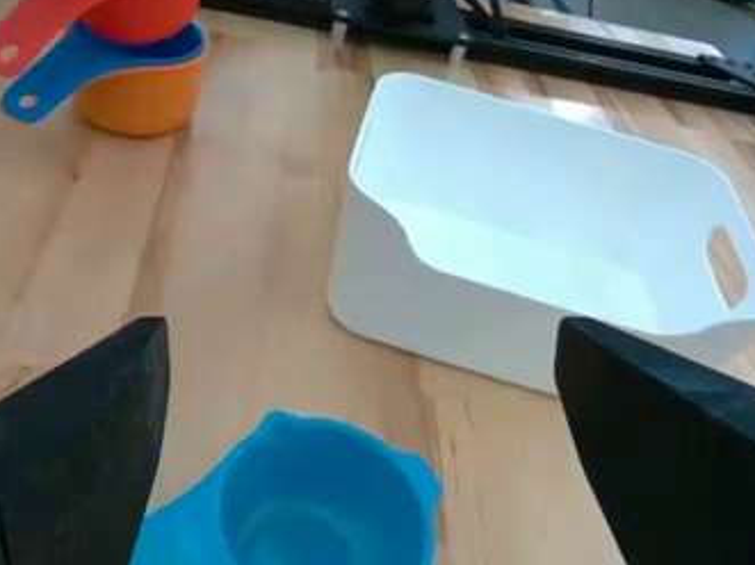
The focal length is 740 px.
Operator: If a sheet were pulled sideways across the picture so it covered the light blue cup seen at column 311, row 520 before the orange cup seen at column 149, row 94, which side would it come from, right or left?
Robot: right
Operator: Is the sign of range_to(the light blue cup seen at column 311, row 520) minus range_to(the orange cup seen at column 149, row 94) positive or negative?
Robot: negative
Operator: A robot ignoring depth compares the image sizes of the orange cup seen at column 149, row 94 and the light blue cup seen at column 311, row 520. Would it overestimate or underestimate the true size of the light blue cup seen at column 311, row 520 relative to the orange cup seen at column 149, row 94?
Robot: overestimate
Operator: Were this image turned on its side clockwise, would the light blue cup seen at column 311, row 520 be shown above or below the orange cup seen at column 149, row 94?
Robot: below
